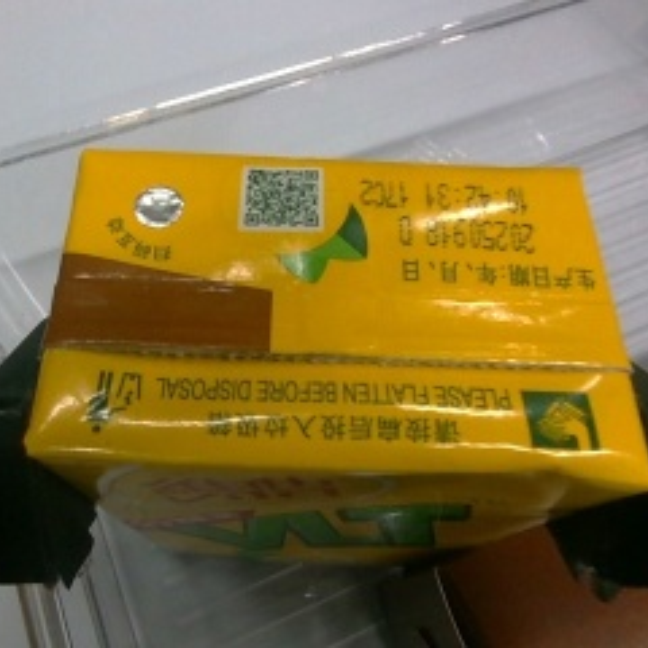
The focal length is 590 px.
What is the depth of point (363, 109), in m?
0.237
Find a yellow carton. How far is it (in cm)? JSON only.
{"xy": [333, 382], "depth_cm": 5.9}
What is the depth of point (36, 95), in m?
0.240
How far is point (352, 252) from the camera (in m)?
0.065
